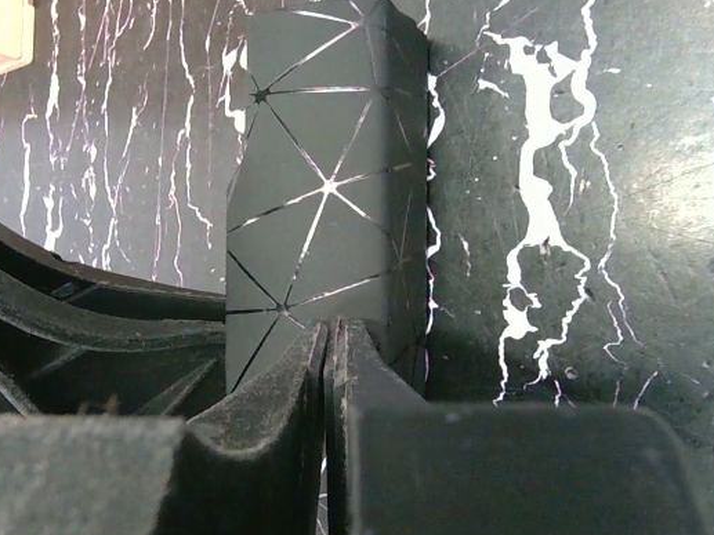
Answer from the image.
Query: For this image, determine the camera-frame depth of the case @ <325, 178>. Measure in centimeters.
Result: 16.0 centimetres
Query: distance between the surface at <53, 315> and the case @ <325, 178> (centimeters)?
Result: 8.1 centimetres
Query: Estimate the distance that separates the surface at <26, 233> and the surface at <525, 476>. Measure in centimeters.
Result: 41.6 centimetres
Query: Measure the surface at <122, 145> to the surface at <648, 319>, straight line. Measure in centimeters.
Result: 26.9 centimetres
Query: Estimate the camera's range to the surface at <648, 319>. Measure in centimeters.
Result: 14.1 centimetres
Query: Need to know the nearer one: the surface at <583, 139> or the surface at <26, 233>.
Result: the surface at <583, 139>
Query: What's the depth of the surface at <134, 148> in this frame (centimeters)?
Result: 28.9 centimetres
